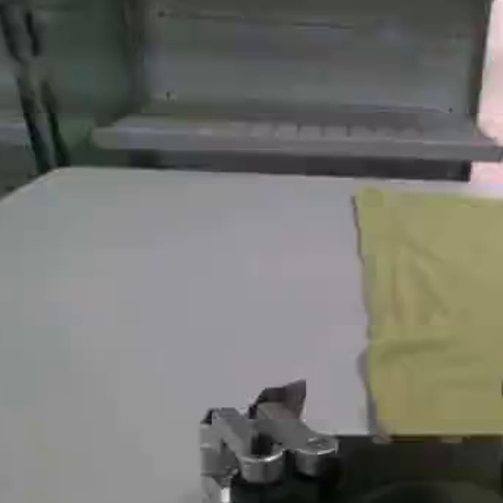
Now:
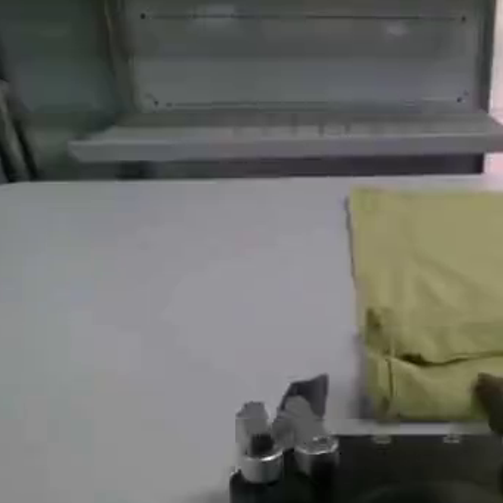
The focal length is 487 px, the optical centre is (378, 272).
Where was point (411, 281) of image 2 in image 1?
[406, 261]
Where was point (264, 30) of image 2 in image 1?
[273, 34]
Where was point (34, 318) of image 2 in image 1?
[125, 272]
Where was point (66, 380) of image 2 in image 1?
[163, 313]
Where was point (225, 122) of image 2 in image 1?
[235, 118]
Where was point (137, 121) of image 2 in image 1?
[153, 112]
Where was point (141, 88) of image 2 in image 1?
[155, 81]
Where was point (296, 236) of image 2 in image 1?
[315, 223]
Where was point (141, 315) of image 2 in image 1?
[206, 274]
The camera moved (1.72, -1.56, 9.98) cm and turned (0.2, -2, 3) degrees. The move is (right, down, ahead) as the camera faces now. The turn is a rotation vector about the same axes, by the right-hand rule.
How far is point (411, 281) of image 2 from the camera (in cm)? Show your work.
In image 1: (406, 261)
Lens distortion: small
Without the rotation = (406, 261) rotated by (-0.2, 2, -3) degrees = (423, 261)
Shift in y = 261 − 281 = -20 px
Pixels from centre = 261 − 272 = -11 px
Depth = (focal length × move down − pixels from centre × move ahead) ÷ shift = (487 × (-1.56) − (-11) × 9.98) ÷ (-20) = (-759.72 − (-109.78)) ÷ (-20) = -649.94 ÷ (-20) = 32.5 cm
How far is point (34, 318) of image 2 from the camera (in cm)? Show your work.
In image 1: (125, 272)
Lens distortion: small
Without the rotation = (125, 272) rotated by (-0.2, 2, -3) degrees = (147, 286)
Shift in x = 147 − 34 = 113 px
Pixels from centre = 147 − 378 = -231 px
Depth = (focal length × move right − pixels from centre × move ahead) ÷ shift = (487 × 1.72 − (-231) × 9.98) ÷ 113 = (837.64 − (-2305.38)) ÷ 113 = 3143.02 ÷ 113 = 27.8 cm
